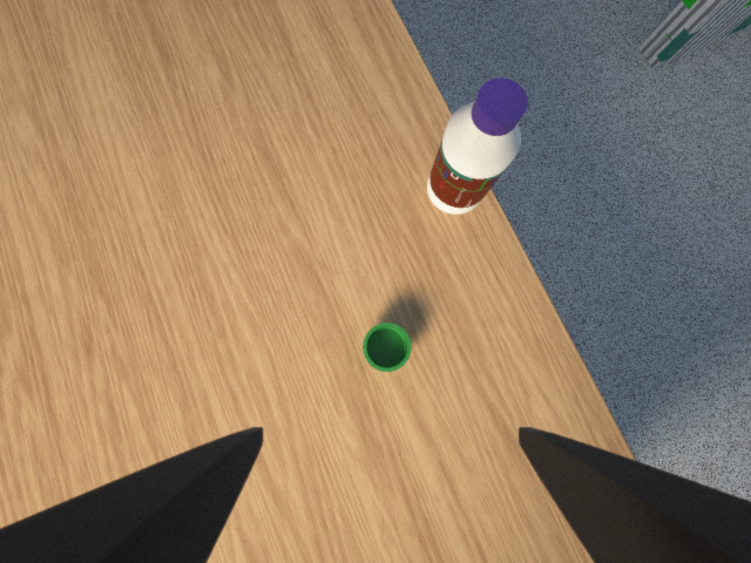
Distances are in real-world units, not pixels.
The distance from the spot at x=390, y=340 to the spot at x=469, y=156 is 15.3 cm.
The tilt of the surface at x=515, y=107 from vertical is 90°.
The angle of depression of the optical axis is 80°.
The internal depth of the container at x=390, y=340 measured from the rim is 1.7 cm.
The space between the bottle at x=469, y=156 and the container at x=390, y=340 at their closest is 11.4 cm.
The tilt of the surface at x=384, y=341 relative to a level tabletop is 0°.
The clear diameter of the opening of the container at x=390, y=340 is 3.2 cm.
